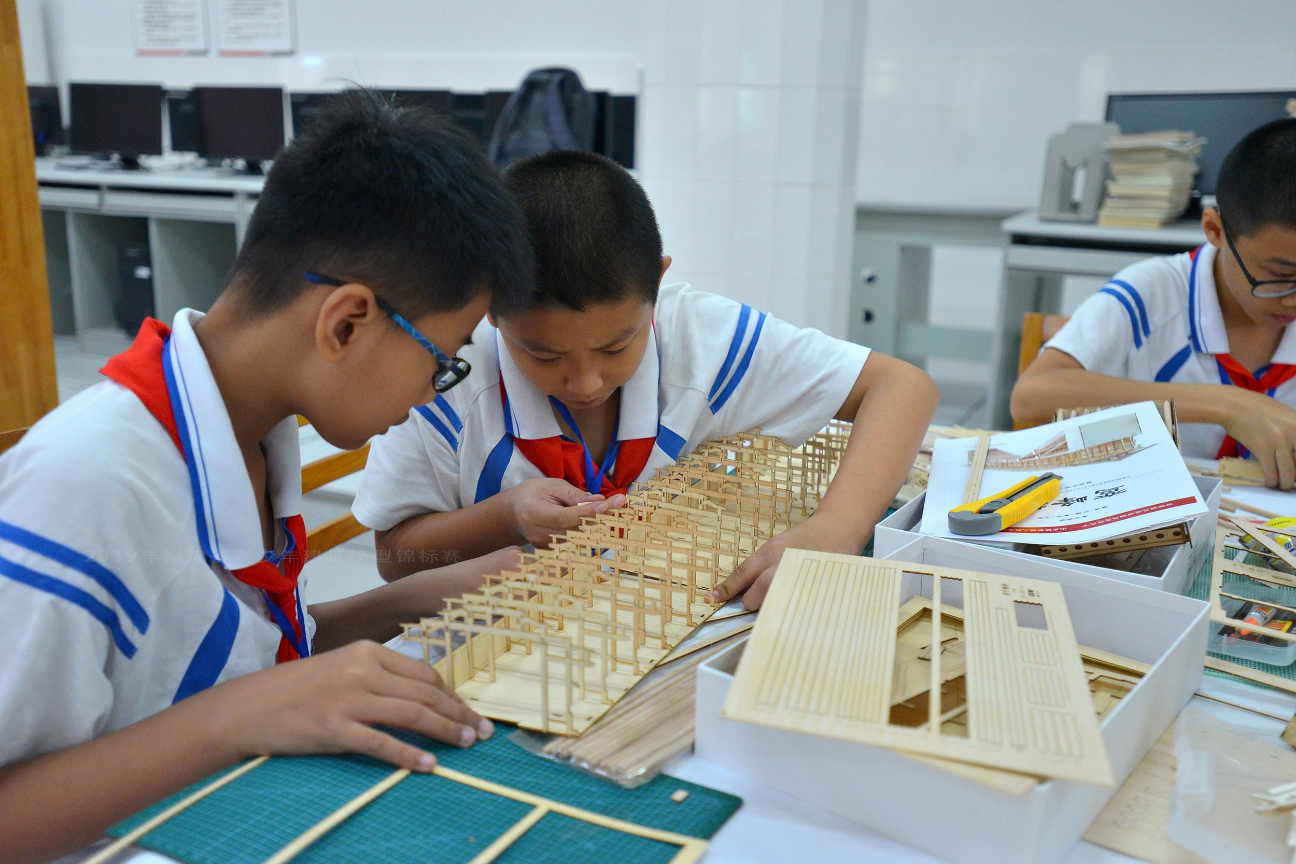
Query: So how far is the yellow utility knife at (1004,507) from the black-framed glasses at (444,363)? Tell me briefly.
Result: roughly 0.468 metres
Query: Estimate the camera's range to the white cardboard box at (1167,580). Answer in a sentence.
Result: It's 0.932 metres away.
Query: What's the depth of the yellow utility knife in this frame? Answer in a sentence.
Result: The depth is 1.031 metres.
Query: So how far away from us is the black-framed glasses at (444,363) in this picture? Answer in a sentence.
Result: The black-framed glasses at (444,363) sit about 0.967 metres away.
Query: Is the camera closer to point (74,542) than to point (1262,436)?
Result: Yes
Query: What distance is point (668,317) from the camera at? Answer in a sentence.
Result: Its depth is about 1.337 metres.
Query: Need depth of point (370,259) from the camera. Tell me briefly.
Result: Roughly 0.921 metres from the viewpoint.
